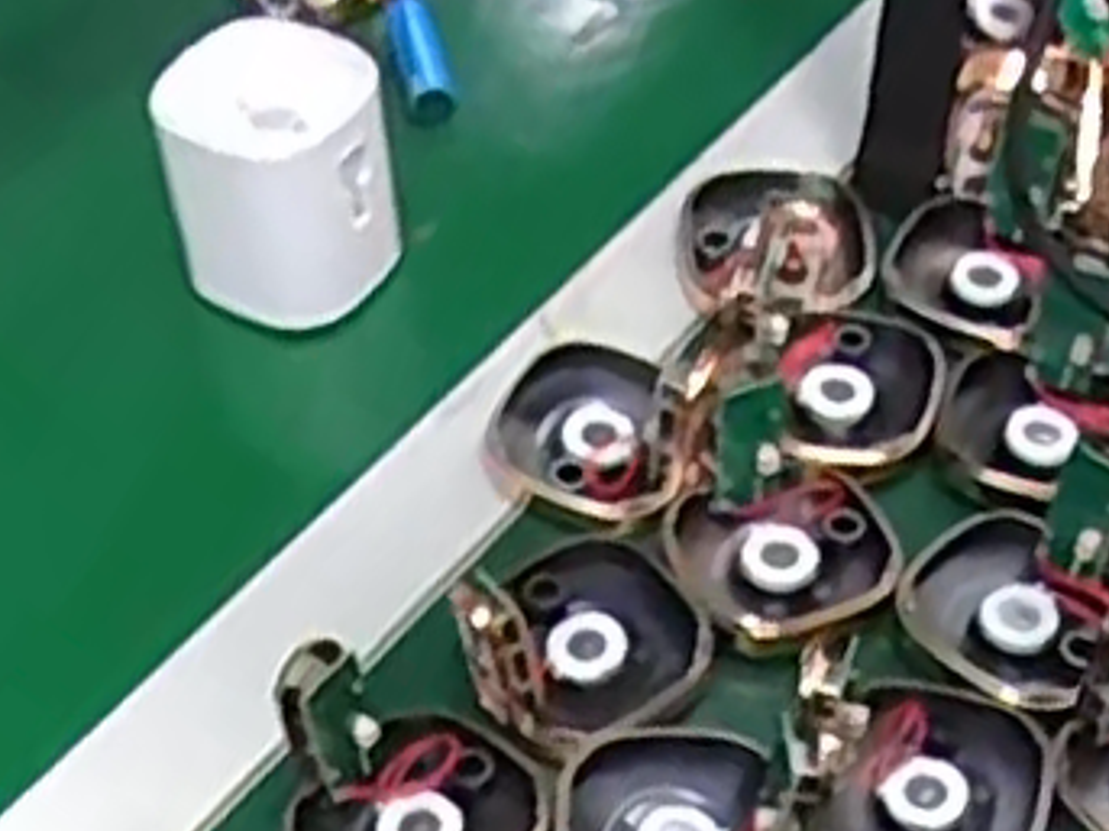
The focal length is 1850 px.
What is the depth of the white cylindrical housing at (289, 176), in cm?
51.3
